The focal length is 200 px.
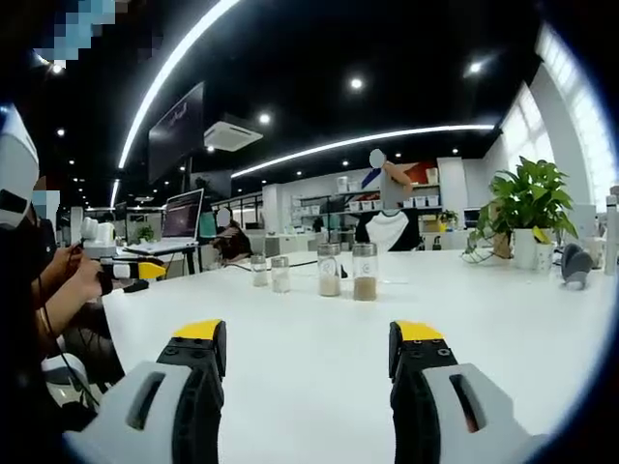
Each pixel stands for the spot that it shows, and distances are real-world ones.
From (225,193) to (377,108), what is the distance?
2959 millimetres

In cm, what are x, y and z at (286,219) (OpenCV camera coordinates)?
(-61.1, -35.2, 595.9)

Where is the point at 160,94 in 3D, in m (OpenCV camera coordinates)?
(-2.049, -1.915, 1.760)

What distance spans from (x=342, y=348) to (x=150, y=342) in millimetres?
300

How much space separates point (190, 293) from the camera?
1.599 feet

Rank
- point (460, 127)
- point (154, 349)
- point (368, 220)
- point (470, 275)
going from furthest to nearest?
point (460, 127) > point (368, 220) > point (470, 275) > point (154, 349)

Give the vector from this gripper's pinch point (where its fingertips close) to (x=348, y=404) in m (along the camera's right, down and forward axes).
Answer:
(0.027, 0.108, 0.010)

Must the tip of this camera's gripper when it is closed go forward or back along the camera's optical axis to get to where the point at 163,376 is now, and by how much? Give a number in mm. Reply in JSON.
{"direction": "back", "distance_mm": 82}

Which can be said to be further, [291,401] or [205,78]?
[205,78]

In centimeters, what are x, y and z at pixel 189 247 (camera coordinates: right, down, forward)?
(-50.1, 6.8, 75.7)

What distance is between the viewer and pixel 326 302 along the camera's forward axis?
432 mm

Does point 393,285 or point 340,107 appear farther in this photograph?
point 340,107

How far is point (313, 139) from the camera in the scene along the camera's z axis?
4.269 m

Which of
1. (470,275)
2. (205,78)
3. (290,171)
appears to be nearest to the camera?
(470,275)

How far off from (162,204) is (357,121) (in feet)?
18.347

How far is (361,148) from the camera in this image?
4785 mm

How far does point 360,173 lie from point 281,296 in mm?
5778

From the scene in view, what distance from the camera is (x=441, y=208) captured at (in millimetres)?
4165

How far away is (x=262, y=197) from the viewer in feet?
18.961

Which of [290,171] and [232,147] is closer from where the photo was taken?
[232,147]

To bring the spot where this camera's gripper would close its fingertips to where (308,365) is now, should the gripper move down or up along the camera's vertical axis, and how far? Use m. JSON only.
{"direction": "down", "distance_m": 0.108}

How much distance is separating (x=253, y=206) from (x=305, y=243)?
259.5 centimetres

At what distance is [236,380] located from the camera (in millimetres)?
175

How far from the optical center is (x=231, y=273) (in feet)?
2.508

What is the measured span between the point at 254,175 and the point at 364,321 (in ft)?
18.906

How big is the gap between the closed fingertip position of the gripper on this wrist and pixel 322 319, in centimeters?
24.0

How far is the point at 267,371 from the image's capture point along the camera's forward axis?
0.197 m
